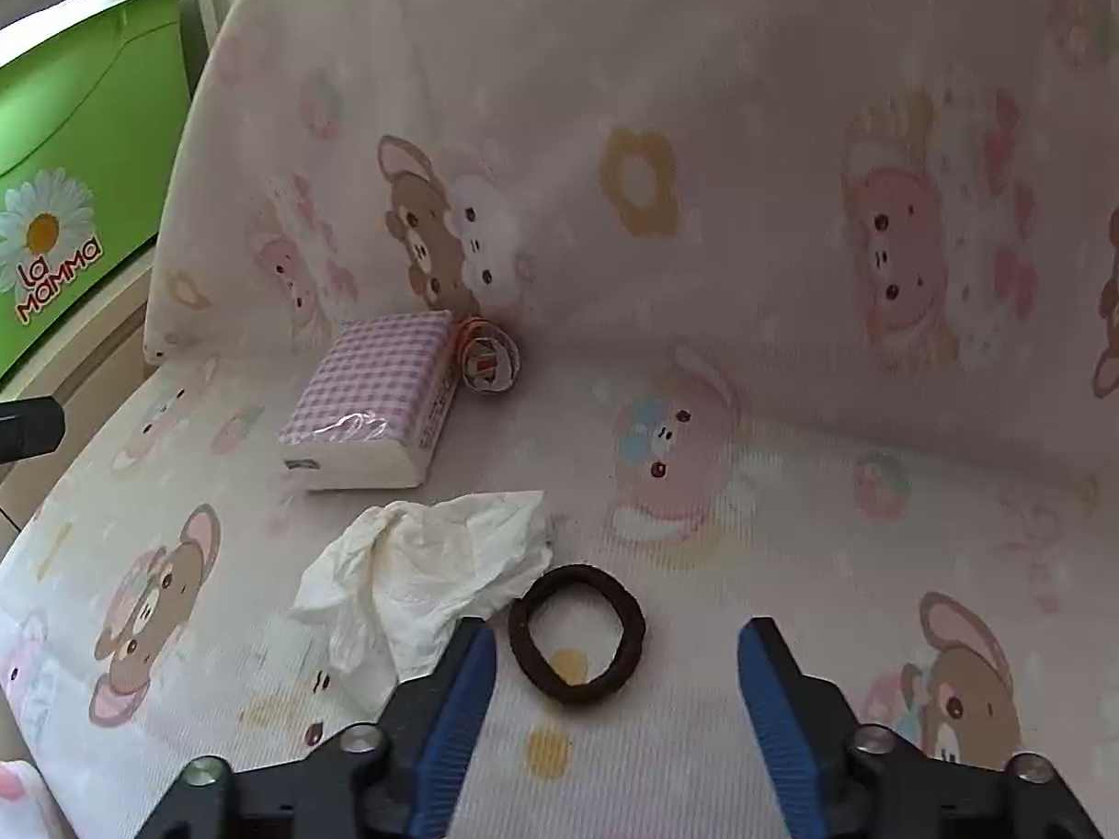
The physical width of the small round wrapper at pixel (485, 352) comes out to 2.4 cm.
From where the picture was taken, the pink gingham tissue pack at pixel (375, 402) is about 17.4 cm away.
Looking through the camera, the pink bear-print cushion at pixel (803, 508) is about 17.2 cm away.
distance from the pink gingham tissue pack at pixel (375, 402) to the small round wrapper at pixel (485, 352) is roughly 5.2 cm
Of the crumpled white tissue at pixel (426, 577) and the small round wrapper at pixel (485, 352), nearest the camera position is the crumpled white tissue.
